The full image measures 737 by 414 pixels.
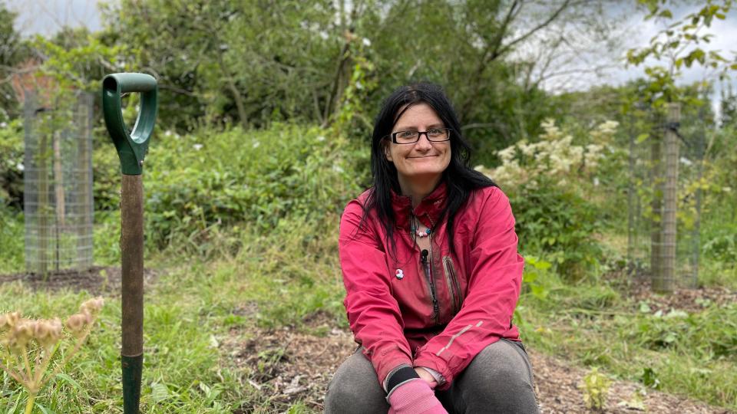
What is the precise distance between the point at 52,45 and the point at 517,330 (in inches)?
260

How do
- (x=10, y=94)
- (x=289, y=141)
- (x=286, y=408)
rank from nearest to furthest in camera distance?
(x=286, y=408)
(x=289, y=141)
(x=10, y=94)

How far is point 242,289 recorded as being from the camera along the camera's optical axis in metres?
3.94

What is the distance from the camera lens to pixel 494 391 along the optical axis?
59.1 inches

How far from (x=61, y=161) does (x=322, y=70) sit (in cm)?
415

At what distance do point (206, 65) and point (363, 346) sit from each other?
8119 mm

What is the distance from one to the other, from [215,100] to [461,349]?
27.7ft

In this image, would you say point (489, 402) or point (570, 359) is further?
point (570, 359)

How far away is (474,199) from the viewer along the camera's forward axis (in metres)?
1.86

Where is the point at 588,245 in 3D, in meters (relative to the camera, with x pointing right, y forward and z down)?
(1.67, 4.71, 0.29)

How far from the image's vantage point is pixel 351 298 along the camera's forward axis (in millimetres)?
1708

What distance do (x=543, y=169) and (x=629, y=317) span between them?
1.69 metres

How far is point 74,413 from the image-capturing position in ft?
6.15

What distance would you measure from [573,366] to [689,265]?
7.12 feet

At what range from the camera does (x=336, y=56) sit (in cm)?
795

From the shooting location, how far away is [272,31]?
25.3 feet

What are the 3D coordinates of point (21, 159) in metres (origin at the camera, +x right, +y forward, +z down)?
(-3.83, 6.85, -0.53)

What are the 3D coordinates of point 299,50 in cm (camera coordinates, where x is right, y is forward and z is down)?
(-88, 788, -200)

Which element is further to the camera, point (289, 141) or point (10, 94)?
point (10, 94)

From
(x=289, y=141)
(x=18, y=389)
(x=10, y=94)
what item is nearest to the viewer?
(x=18, y=389)

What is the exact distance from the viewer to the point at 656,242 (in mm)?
4555

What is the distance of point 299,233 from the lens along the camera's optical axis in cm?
487

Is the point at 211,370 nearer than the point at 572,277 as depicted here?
Yes
